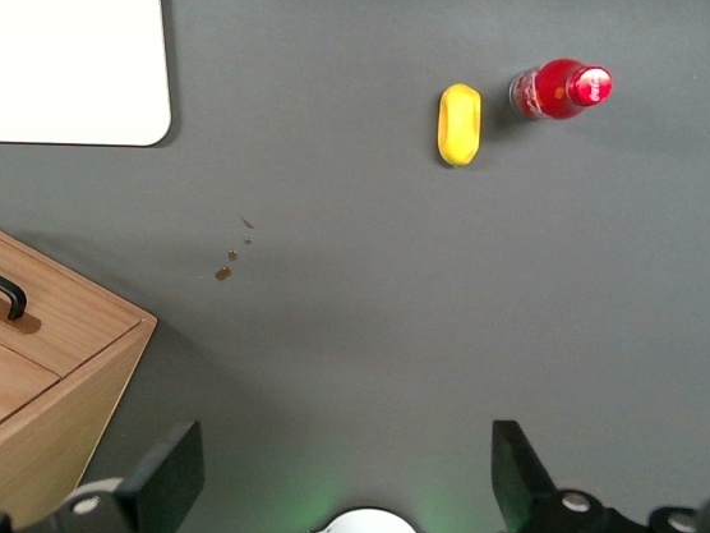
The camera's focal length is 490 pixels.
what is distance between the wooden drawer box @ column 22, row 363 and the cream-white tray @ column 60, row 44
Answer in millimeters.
347 mm

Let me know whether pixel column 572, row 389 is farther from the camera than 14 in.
Yes

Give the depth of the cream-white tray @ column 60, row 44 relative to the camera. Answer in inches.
21.5 in

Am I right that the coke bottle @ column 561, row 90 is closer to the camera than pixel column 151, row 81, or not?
Yes

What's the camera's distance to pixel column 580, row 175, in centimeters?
54.2 cm

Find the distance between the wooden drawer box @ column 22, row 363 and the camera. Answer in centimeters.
45.5 cm

